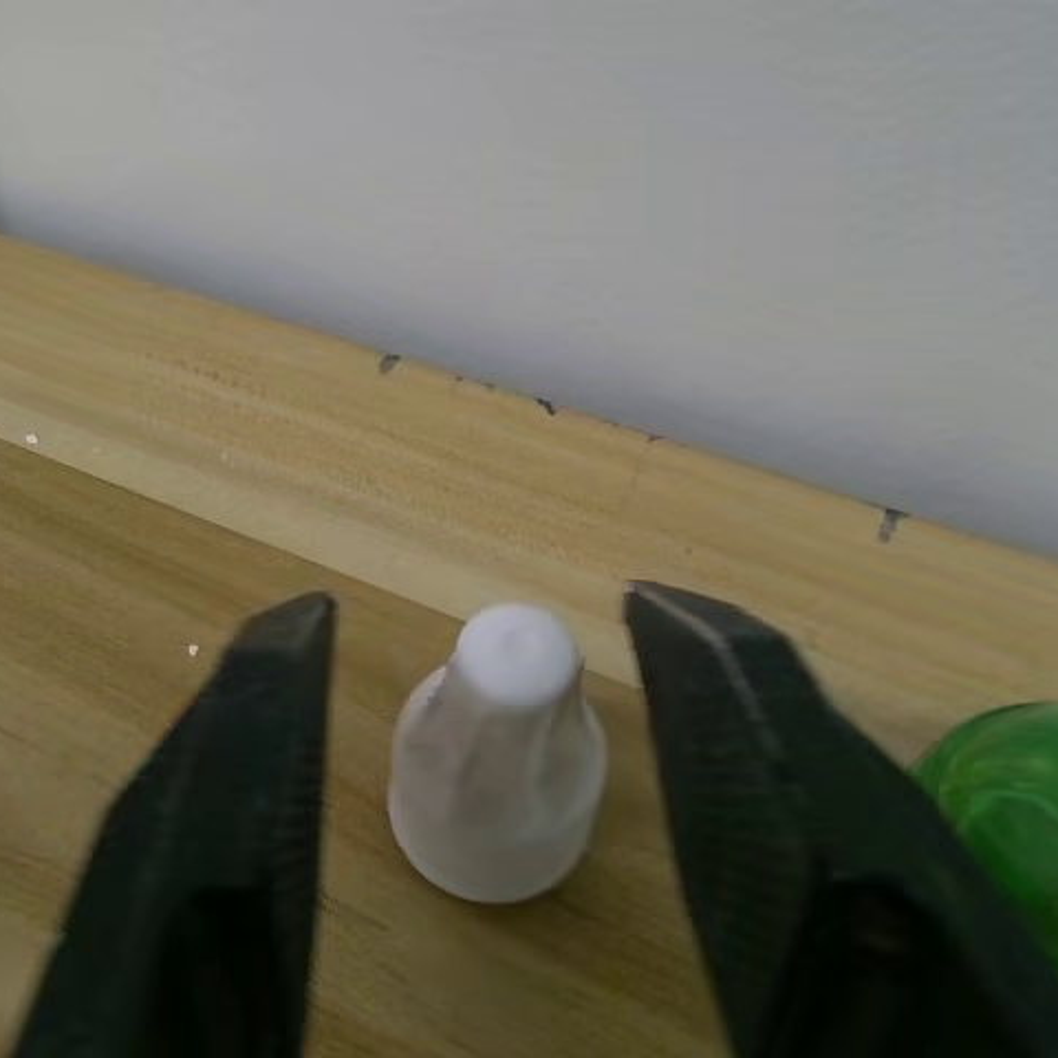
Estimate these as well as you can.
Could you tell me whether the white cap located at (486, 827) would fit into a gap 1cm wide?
nope
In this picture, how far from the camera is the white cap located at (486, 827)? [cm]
10.3
